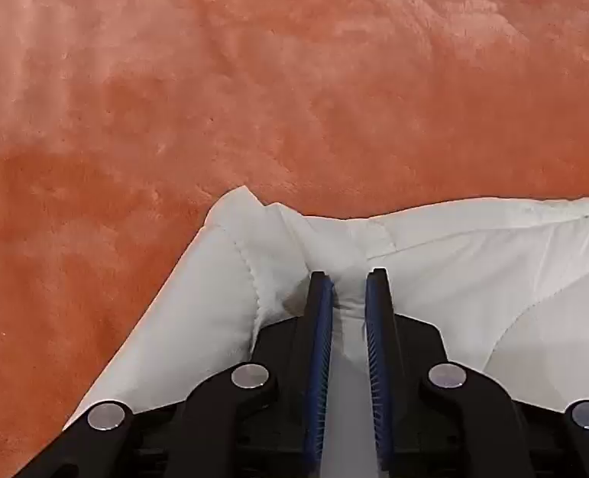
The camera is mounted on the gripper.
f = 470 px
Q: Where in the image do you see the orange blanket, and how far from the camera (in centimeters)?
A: column 208, row 36, 17.2 cm
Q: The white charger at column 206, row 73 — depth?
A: I can't find the white charger in this picture.
